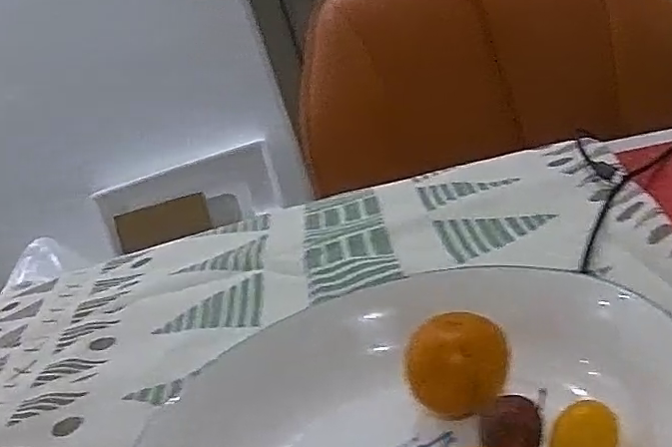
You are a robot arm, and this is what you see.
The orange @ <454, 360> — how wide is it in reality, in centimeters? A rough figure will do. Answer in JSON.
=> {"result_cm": 4}
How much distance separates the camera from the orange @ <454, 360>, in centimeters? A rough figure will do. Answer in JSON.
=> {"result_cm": 27}
